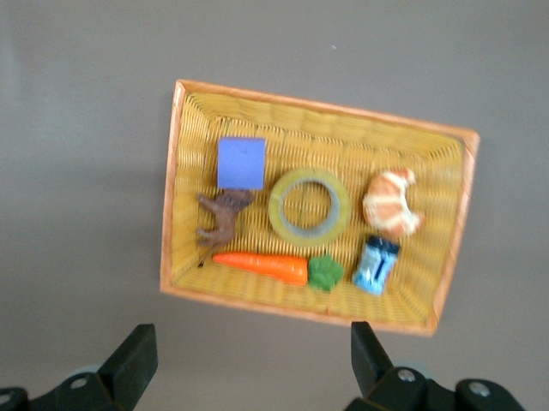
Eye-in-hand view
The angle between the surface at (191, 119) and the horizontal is 69°.
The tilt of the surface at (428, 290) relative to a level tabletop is 61°.
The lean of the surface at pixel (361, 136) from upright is 22°.
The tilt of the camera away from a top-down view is 7°.
